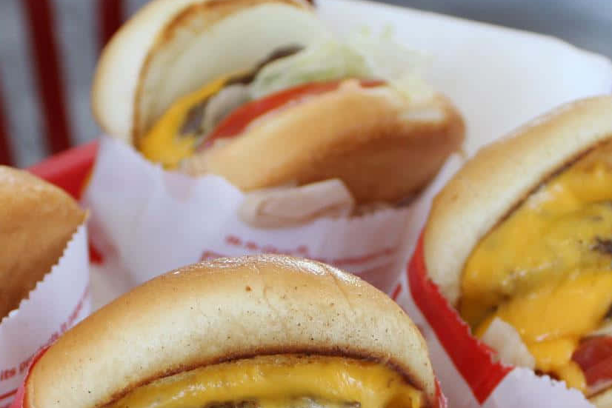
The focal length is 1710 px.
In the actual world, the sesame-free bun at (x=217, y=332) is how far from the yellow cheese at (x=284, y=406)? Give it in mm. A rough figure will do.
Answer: The distance is about 28 millimetres.
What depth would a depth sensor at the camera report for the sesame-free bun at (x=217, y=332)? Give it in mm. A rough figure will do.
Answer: Depth: 414 millimetres.
